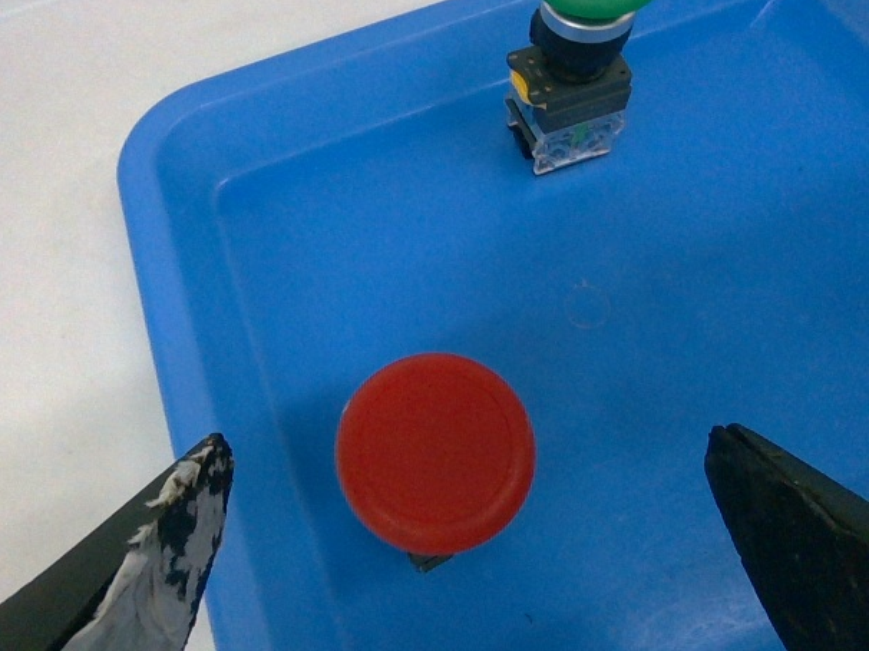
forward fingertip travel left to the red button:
0.007 metres
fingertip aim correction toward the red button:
0.006 metres to the left, then 0.008 metres down
